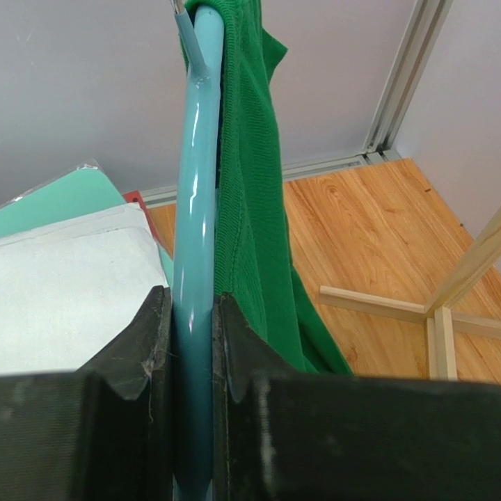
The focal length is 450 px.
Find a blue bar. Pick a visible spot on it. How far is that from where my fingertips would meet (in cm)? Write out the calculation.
Where the fingertips would meet: pixel (196, 300), depth ≈ 14.9 cm
Blue bar: pixel (195, 197), depth ≈ 13.0 cm
Forward = object depth - fingertip depth = 13.0 - 14.9 = -1.9 cm
Right of the fingertips ≈ 0.0 cm
Down from the fingertips ≈ -3.2 cm
Distance = √(forward² + right² + down²) = √((-1.9)² + 0.0² + (-3.2)²) = 3.7 cm
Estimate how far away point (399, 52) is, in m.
0.654
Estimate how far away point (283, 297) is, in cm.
19.1
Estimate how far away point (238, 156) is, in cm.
16.0
